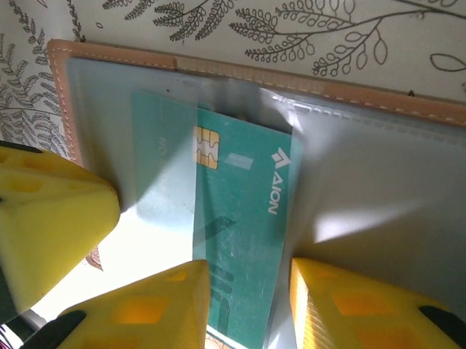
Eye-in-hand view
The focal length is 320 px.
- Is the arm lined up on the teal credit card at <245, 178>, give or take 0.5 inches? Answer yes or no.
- No
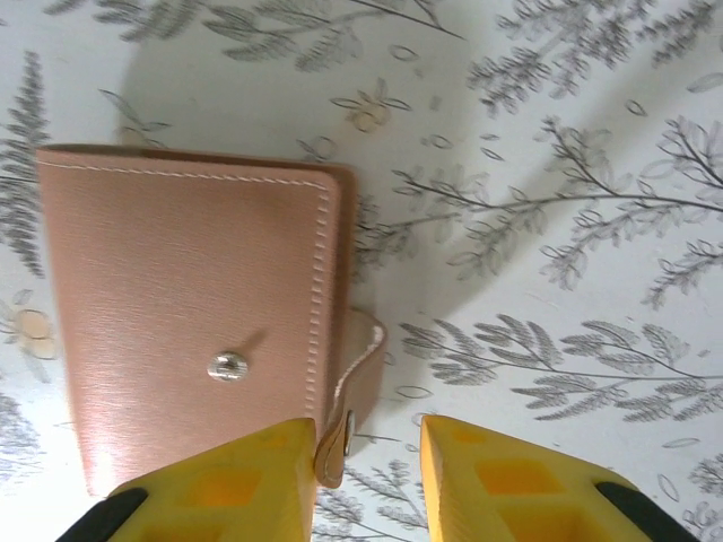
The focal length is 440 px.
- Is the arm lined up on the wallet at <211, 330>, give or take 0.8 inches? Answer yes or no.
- No
